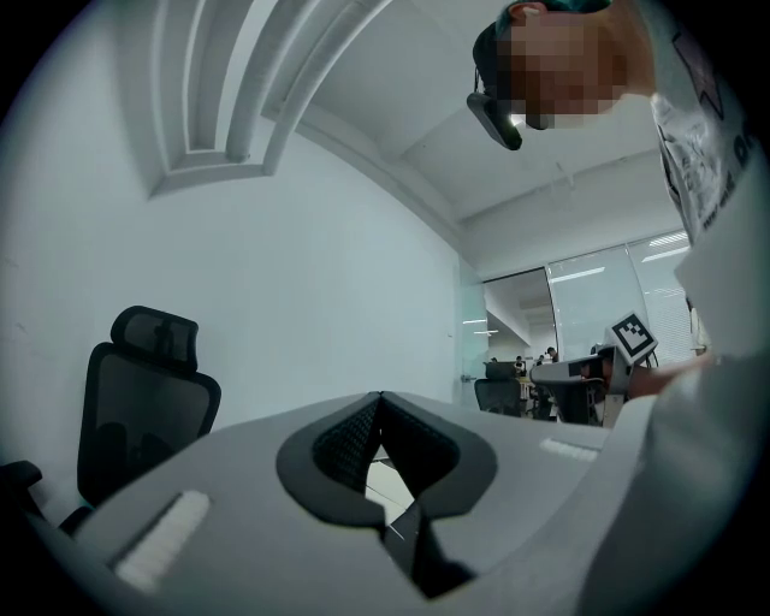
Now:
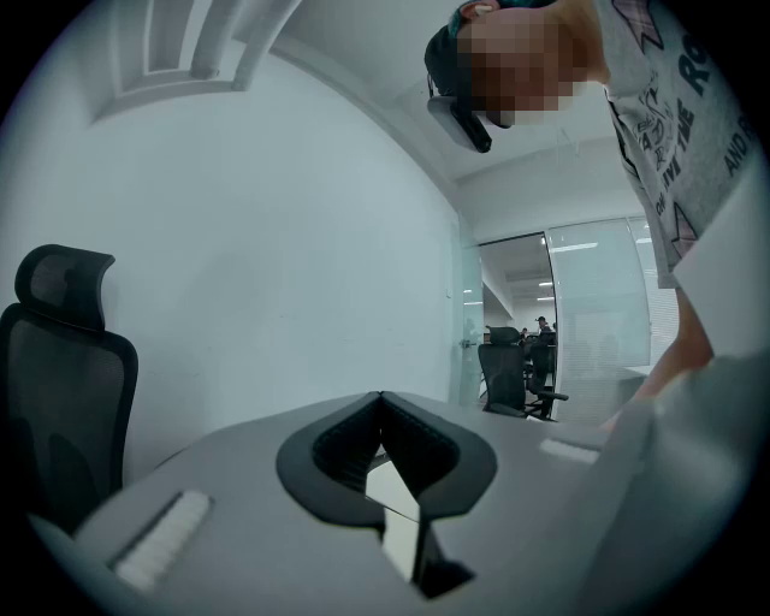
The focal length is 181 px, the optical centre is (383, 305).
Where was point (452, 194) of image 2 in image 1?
[458, 234]
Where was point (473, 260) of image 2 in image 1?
[476, 297]
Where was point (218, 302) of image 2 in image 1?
[267, 350]
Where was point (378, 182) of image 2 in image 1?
[384, 245]
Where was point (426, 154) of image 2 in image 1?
[431, 202]
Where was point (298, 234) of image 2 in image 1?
[322, 299]
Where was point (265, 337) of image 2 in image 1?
[298, 374]
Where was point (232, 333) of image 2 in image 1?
[277, 371]
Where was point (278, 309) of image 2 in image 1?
[308, 355]
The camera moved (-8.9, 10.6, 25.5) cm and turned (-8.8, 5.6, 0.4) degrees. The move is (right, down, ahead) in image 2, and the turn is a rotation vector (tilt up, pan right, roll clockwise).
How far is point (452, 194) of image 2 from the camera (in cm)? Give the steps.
In image 1: (458, 234)
Lens distortion: too large to triangulate
Depth ≈ 245.8 cm
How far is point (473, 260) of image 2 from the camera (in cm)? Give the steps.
In image 1: (476, 297)
Lens distortion: small
With the camera's turn undone = (476, 297) rotated by (8.8, -5.6, -0.4) degrees = (456, 269)
Parallax in x = 456 - 473 = -17 px
Pixels from centre = 456 - 383 = 73 px
Depth = (focal length · move right - pixels from centre · move ahead) / parallax = (181 · (-8.9) - 73 · 25.5) / (-17) = (-1610.9 - 1861.5) / (-17) = -3472.4 / (-17) = 204.3 cm
